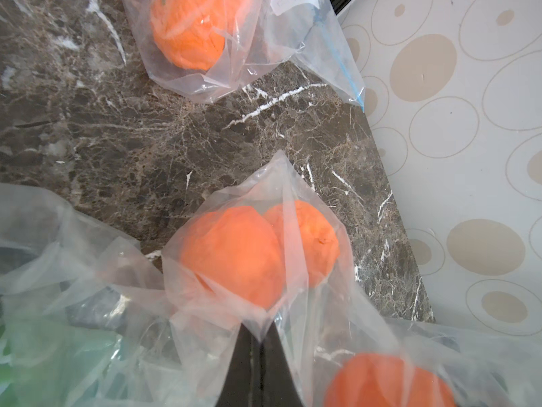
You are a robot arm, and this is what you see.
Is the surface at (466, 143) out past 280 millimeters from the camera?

Yep

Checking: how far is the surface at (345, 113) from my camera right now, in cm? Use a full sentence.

In camera coordinates, the surface at (345, 113) has a depth of 42.0 centimeters.

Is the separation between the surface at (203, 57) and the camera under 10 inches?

Yep

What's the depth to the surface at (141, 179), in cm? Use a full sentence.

The surface at (141, 179) lies at roughly 17.6 centimeters from the camera.

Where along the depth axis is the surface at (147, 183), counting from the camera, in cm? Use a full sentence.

Looking through the camera, the surface at (147, 183) is about 17.8 centimeters away.

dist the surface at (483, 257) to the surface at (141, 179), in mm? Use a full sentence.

Measured point to point, the surface at (483, 257) and the surface at (141, 179) are 595 millimeters apart.

